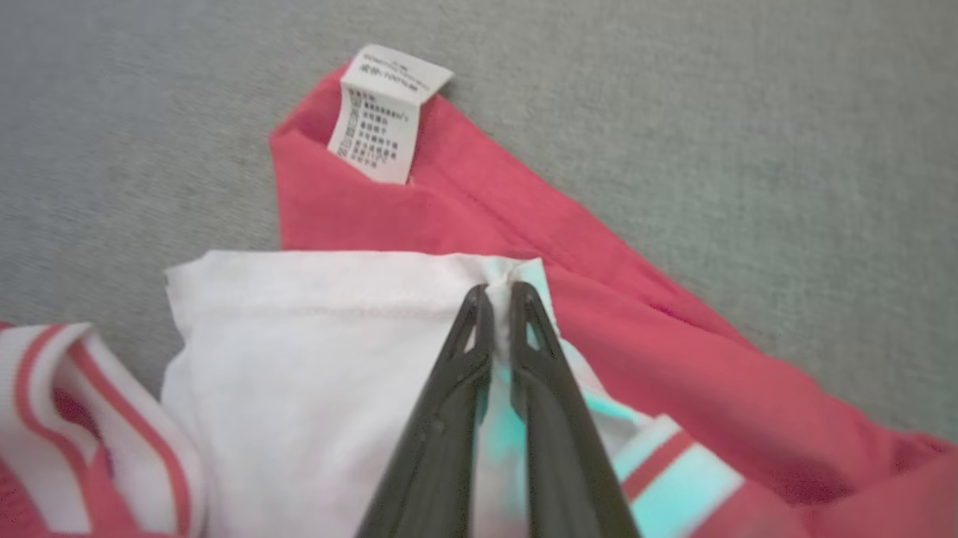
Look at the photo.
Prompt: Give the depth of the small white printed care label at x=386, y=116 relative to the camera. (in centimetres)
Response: 12.8 cm.

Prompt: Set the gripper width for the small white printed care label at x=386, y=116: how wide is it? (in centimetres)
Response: 2.5 cm.

